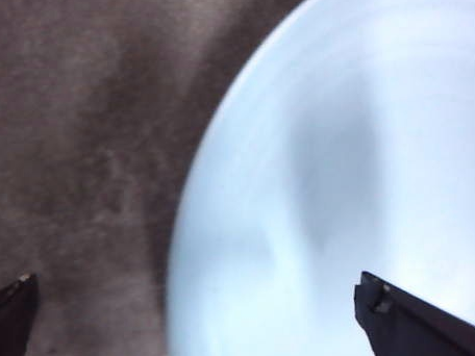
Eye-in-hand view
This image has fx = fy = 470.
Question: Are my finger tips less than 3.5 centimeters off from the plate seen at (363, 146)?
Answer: No.

